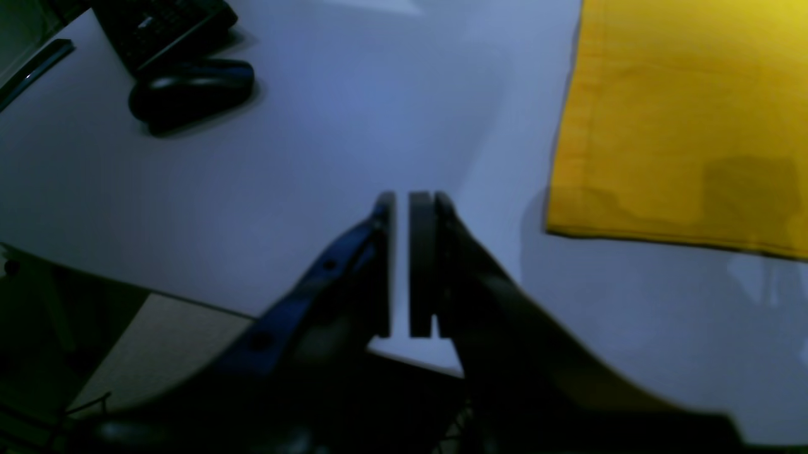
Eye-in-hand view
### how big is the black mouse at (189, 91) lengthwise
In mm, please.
113

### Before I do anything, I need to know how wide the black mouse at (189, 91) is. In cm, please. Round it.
5

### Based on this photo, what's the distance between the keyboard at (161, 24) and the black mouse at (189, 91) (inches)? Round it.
7

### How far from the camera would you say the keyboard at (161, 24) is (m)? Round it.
0.39

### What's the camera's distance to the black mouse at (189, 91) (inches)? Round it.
12

